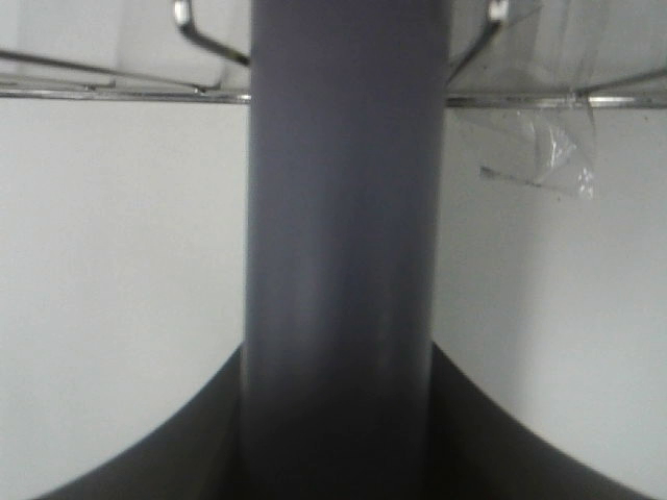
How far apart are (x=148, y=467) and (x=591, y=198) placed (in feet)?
0.48

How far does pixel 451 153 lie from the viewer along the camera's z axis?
0.17 meters

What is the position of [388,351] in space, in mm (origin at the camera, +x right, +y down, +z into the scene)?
(9, 20, 85)

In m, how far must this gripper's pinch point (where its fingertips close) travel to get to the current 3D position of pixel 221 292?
0.09

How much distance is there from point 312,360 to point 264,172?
0.101 ft

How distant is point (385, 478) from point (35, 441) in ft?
0.68

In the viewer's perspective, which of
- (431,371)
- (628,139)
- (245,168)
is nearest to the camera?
(431,371)

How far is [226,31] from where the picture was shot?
16.8 centimetres

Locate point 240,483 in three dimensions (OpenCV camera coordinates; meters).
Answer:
(-0.014, 0.036, 0.076)

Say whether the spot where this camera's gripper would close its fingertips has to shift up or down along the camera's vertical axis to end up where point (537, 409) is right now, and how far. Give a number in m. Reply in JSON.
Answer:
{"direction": "down", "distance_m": 0.032}

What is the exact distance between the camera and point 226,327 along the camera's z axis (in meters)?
0.20

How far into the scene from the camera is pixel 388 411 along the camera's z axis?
0.279ft

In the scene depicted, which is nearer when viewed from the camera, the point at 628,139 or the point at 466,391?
the point at 466,391

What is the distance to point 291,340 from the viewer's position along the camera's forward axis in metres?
0.08

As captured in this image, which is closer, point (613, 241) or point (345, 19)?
point (345, 19)

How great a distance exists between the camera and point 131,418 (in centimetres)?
21.8

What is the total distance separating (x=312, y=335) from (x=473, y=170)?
0.342 ft

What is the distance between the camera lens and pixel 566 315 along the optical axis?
176 millimetres

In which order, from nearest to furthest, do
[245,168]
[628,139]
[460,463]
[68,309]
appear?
[460,463] < [628,139] < [245,168] < [68,309]

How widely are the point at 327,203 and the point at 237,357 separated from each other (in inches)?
1.57

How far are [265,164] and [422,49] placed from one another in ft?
0.10

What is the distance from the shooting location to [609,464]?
18.8 centimetres

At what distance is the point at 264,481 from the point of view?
8.5 cm

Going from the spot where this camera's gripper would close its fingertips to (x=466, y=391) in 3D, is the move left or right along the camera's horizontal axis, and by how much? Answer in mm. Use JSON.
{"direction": "right", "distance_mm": 22}

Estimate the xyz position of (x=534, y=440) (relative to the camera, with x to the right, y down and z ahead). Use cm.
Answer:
(2.8, 3.0, 7.5)

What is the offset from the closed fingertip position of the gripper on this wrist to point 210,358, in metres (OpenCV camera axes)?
(-0.048, 0.018, 0.083)
